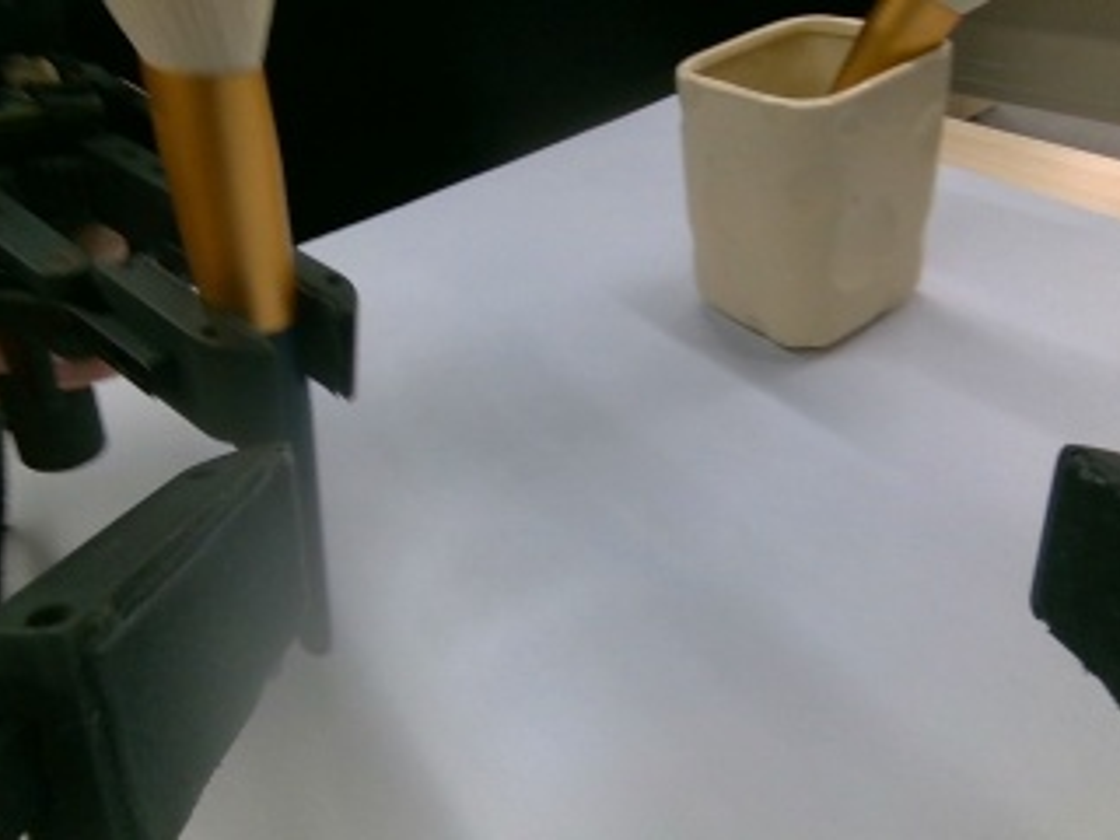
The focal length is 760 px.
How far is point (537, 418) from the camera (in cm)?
32.1
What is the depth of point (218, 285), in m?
0.136
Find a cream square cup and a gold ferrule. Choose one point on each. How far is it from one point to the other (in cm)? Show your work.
Cream square cup: at (813, 162), depth ≈ 26.1 cm
Gold ferrule: at (208, 110), depth ≈ 11.8 cm
Difference in the image plane ≈ 14.1 cm
Depth difference = 26.1 - 11.8 = 14.3 cm
Total distance = √(difference in the image plane² + depth difference²) = √(14.1² + 14.3²) = 20.1 cm
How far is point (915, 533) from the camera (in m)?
0.246
